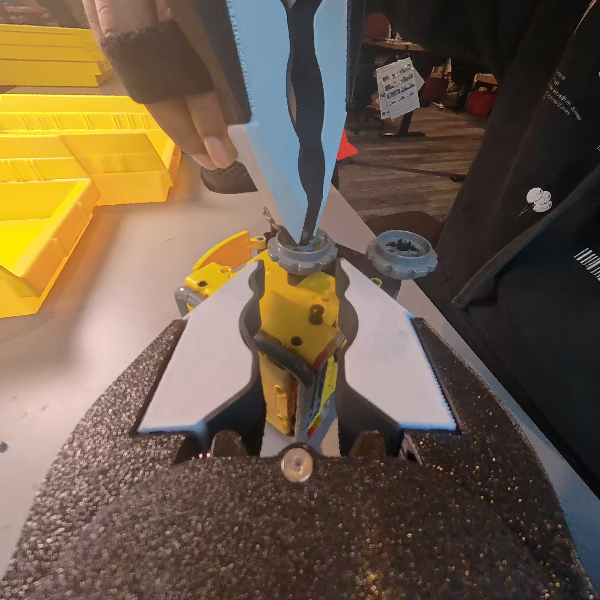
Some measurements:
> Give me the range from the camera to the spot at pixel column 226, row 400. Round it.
It's about 7 cm away.
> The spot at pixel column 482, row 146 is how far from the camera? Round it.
The spot at pixel column 482, row 146 sits about 26 cm away.
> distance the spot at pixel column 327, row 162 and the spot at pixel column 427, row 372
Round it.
11 cm
